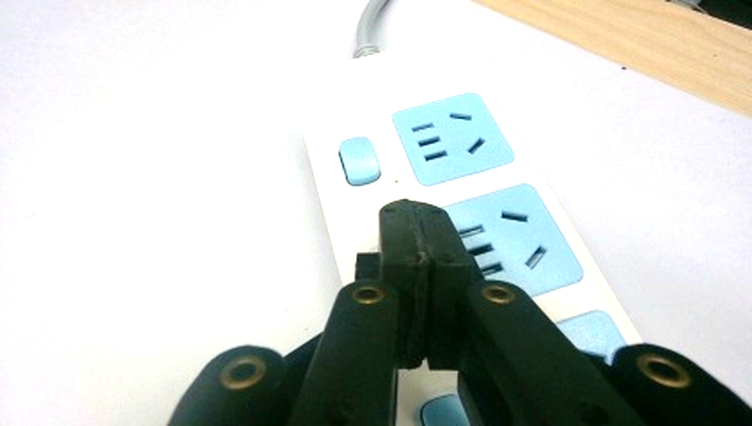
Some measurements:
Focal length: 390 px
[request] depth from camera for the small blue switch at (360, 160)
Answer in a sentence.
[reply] Measured from the camera, the small blue switch at (360, 160) is 12.7 centimeters away.
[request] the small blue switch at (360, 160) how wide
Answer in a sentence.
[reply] The estimated width of the small blue switch at (360, 160) is 1.2 centimeters.
